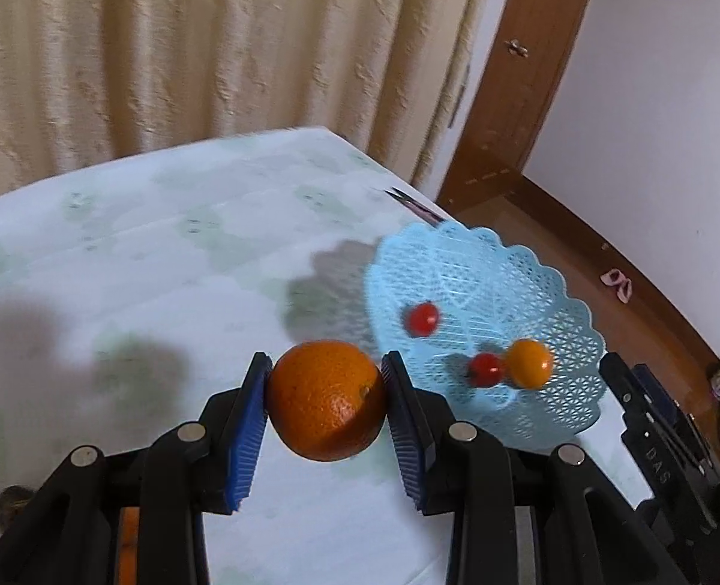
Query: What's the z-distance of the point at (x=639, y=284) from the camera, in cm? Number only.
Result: 186.4
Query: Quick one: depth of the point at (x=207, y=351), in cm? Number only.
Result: 24.0
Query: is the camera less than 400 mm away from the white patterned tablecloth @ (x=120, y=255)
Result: yes
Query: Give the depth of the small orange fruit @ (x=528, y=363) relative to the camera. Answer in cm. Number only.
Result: 26.5
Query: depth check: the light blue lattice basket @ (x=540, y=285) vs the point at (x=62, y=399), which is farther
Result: light blue lattice basket @ (x=540, y=285)
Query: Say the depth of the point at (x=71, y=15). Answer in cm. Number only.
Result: 30.4
